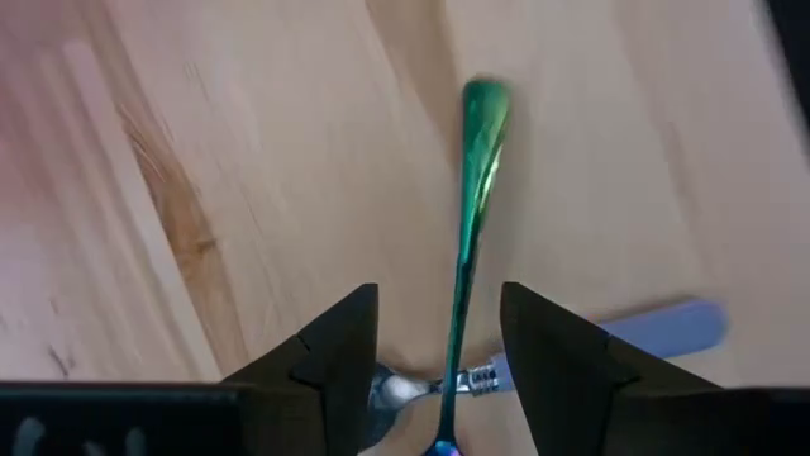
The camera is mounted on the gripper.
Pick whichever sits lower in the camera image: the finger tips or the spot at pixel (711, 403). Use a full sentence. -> The spot at pixel (711, 403) is lower in the camera image.
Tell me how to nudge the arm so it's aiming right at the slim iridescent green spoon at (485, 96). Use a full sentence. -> Lining up the fingers on the slim iridescent green spoon at (485, 96) means moving them 1.6cm right and 5.1cm up.
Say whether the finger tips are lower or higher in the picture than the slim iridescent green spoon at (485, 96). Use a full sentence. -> In the picture, the finger tips appear lower than the slim iridescent green spoon at (485, 96).
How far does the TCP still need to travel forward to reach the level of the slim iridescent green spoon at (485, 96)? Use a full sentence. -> Depth-wise, along the approach, the slim iridescent green spoon at (485, 96) lies in front of the fingers by 5.0cm.
